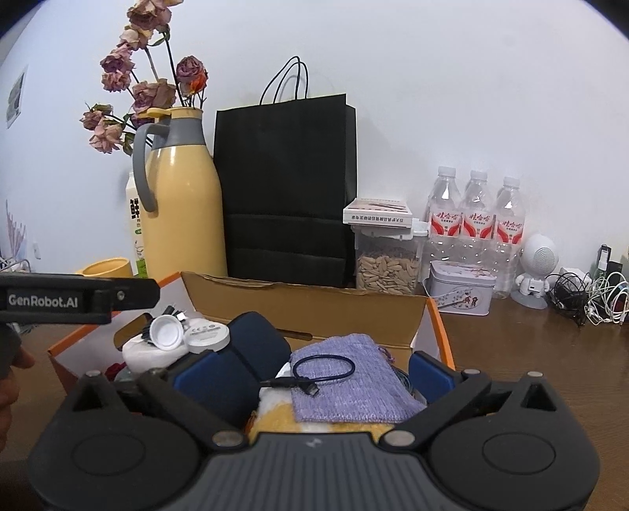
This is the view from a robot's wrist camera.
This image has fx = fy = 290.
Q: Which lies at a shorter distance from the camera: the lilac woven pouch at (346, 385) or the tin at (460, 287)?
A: the lilac woven pouch
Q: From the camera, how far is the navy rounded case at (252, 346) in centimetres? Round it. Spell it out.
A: twenty-five centimetres
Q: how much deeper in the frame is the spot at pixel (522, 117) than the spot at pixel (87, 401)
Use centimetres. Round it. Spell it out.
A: thirty-two centimetres
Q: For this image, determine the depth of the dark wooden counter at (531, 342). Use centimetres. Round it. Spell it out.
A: thirty-three centimetres
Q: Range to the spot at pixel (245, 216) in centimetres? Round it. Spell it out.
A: fifty centimetres
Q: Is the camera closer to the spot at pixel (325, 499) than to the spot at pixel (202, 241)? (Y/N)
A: Y
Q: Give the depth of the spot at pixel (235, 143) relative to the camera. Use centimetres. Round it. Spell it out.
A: forty-six centimetres
